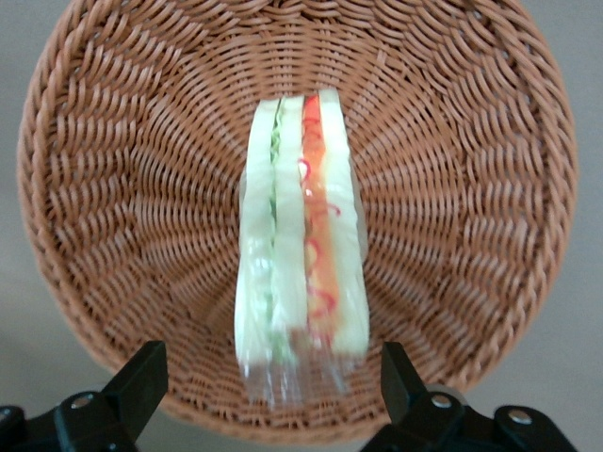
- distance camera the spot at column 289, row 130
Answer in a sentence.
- Along the camera's viewing axis, the spot at column 289, row 130 is 7.2 in out.
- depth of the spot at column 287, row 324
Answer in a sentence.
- Seen from the camera, the spot at column 287, row 324 lies at a depth of 5.0 in.
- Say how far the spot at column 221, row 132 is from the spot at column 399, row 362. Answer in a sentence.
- Taking depth into account, the spot at column 221, row 132 and the spot at column 399, row 362 are 6.6 in apart.
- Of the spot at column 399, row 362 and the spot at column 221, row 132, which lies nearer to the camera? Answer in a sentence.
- Between the spot at column 399, row 362 and the spot at column 221, row 132, the lens is nearest to the spot at column 399, row 362.
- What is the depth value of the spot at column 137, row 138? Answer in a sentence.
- The spot at column 137, row 138 has a depth from the camera of 9.2 in.
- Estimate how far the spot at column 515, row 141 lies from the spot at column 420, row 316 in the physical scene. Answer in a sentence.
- Between the spot at column 420, row 316 and the spot at column 515, row 141, the distance is 4.8 in.
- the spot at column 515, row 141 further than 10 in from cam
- No.
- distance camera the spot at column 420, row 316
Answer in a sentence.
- From the viewpoint of this photo, the spot at column 420, row 316 is 9.6 in away.
